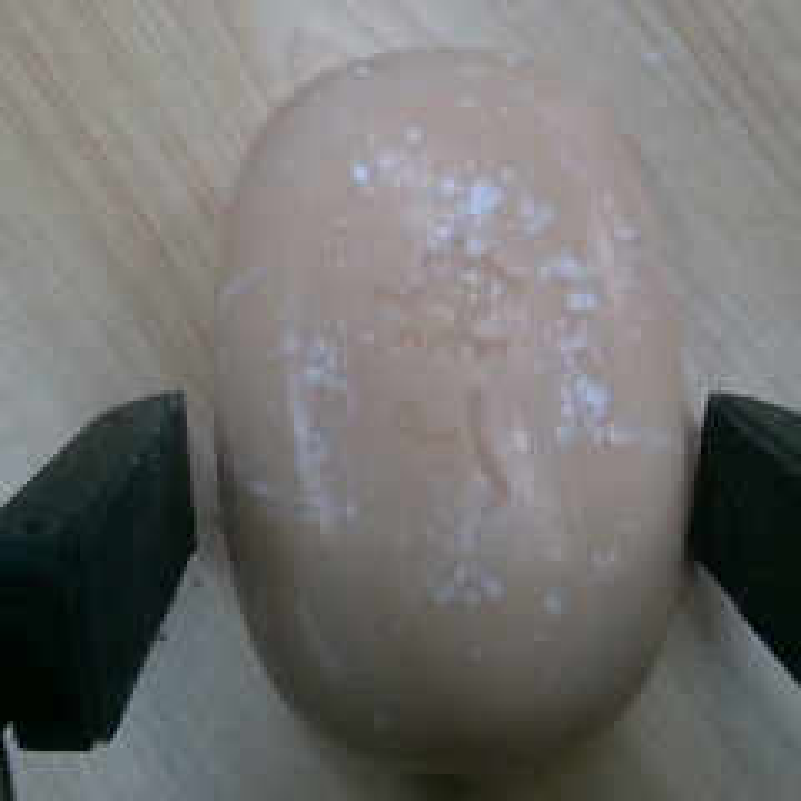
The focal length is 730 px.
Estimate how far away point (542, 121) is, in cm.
7.9
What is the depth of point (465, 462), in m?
0.070
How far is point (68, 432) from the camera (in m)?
0.111
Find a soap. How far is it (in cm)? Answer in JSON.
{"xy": [452, 445], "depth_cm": 7.0}
